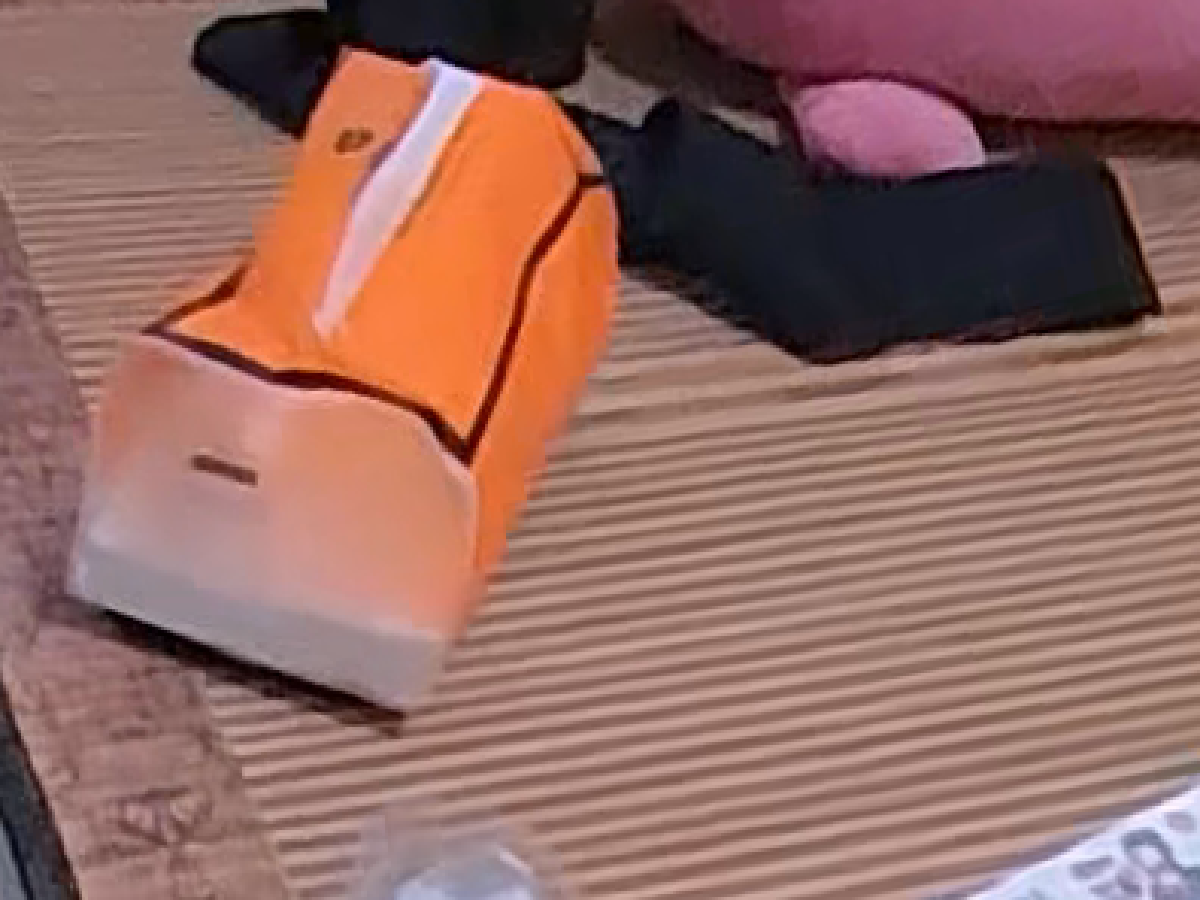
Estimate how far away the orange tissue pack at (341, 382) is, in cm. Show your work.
Endpoints: (501, 78), (218, 656)
Real size ≈ 15.3 cm
Size in the image = √((501 - 218)² + (656 - 78)²) = 644 px
Focal length ≈ 2150 px
Distance from the camera = focal length × real size / size in the image = 2150 × 15.3 / 644 = 51.1 cm
